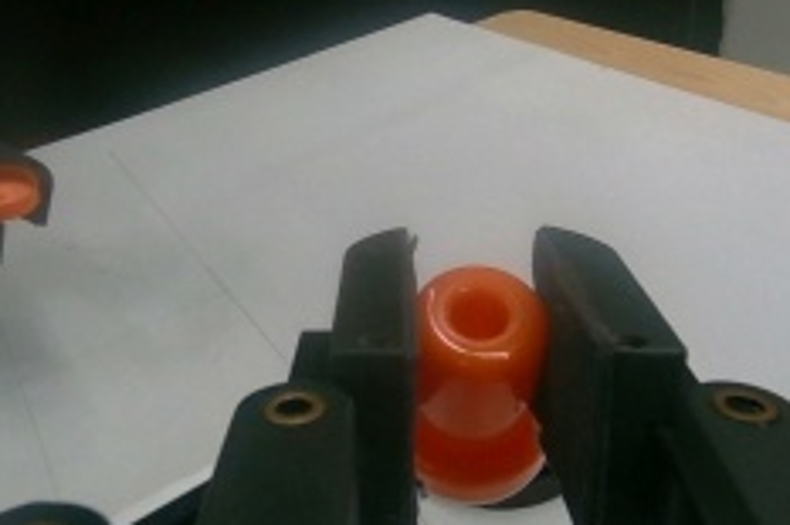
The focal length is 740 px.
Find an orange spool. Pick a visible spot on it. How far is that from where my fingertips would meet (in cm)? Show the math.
Where the fingertips would meet: pixel (466, 306), depth ~ 11.2 cm
Orange spool: pixel (483, 313), depth ~ 9.6 cm
Ahead = object depth - fingertip depth = 9.6 - 11.2 = -1.6 cm
Right of the fingertips ~ 0.1 cm
Down from the fingertips ~ 0.0 cm
Straight-line distance = sqrt(ahead**2 + right**2 + down**2) = sqrt((-1.6)**2 + 0.1**2 + 0.0**2) = 1.6 cm
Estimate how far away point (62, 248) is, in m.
0.387
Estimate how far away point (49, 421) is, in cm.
28.2
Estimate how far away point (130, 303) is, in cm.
34.0
